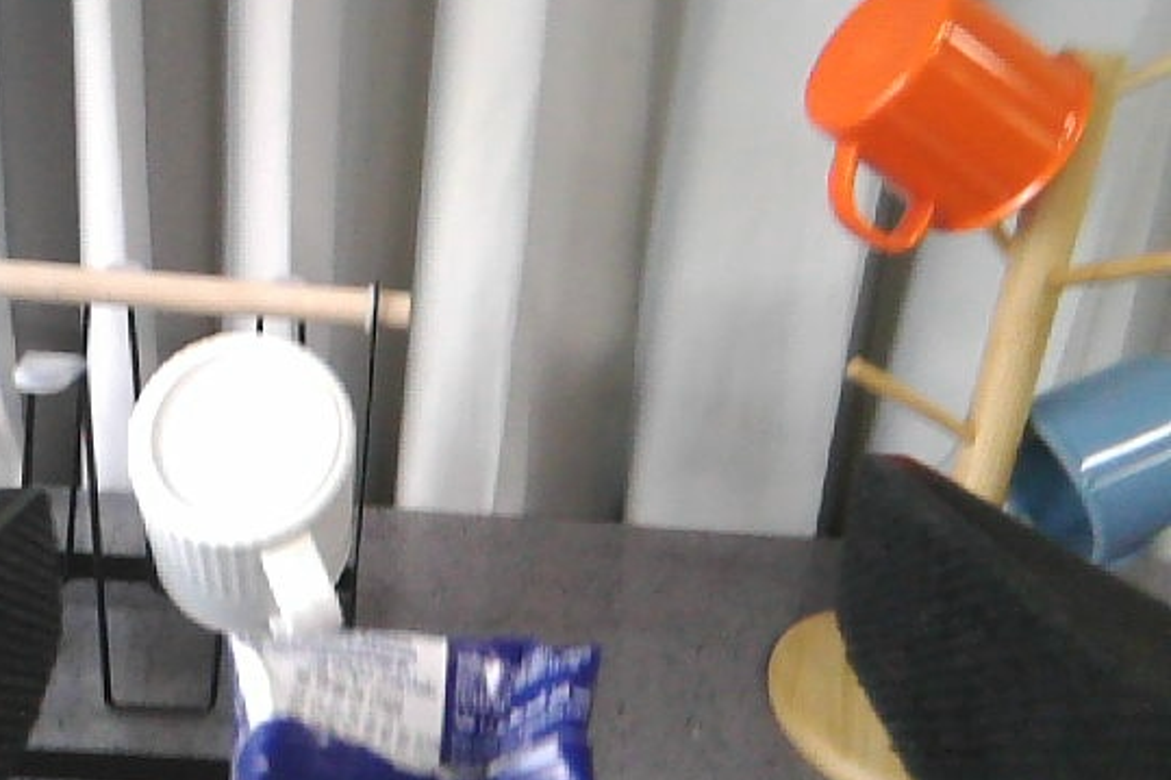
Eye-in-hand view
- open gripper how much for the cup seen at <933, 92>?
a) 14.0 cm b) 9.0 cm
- b)
